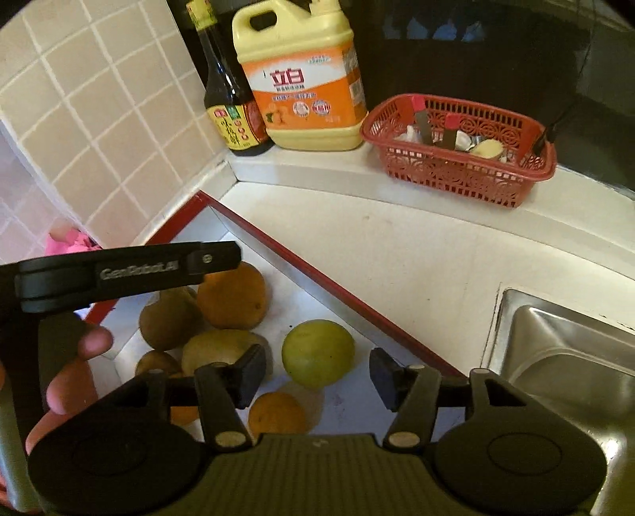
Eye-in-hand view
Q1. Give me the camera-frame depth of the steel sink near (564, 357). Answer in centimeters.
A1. approximately 21.2 centimeters

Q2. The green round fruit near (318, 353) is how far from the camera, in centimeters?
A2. approximately 18.1 centimeters

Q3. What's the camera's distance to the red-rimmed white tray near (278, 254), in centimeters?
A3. approximately 22.0 centimeters

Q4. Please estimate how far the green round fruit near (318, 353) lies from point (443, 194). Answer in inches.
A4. approximately 9.4 inches

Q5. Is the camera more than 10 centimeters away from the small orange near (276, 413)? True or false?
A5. true

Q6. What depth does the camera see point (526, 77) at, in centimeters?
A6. approximately 21.5 centimeters

